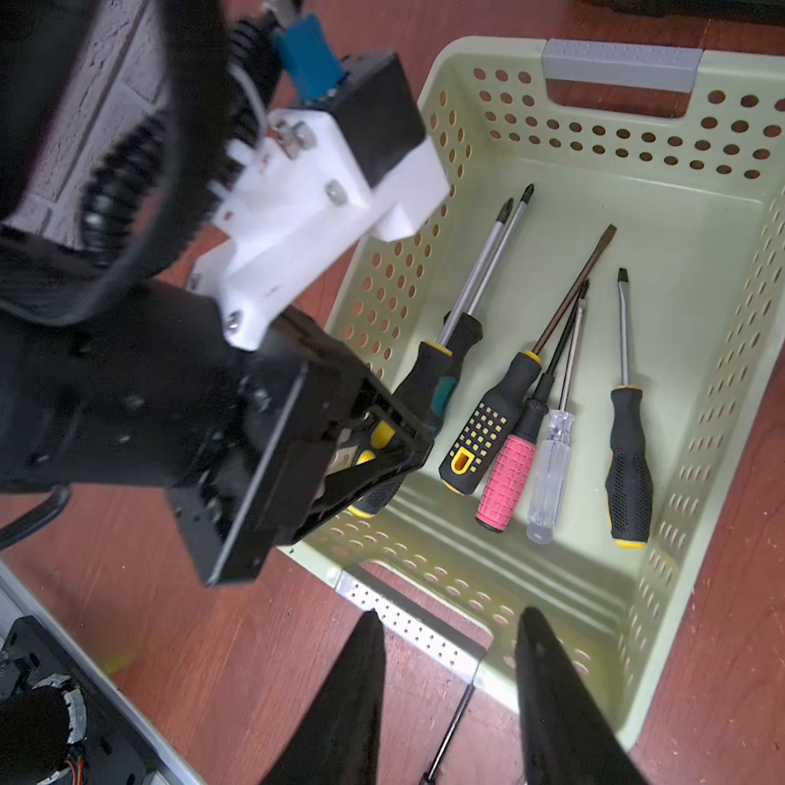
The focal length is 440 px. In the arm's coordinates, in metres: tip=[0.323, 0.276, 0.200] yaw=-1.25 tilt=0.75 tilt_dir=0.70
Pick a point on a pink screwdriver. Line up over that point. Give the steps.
Pink screwdriver: at (507, 481)
Spot straight below the gripper: (557, 546)
Offset right in the picture ≈ -0.027 m
Offset up in the picture ≈ 0.036 m
Picture right, in the arm's axes = (cos(yaw), sin(yaw)) = (cos(-1.25), sin(-1.25)) = (0.315, -0.949)
Picture up, in the arm's axes = (-sin(yaw), cos(yaw)) = (0.949, 0.315)
Move = offset right × picture right + offset up × picture up = -0.027 × (0.315, -0.949) + 0.036 × (0.949, 0.315) = (0.026, 0.037) m
Target = tip + move = (0.323, 0.276) + (0.026, 0.037) = (0.349, 0.313) m
Distance to move = √(0.026² + 0.037²) = 0.045 m
Lined up before the move (within 0.02 m)? 0.045 ≥ 0.02, so no
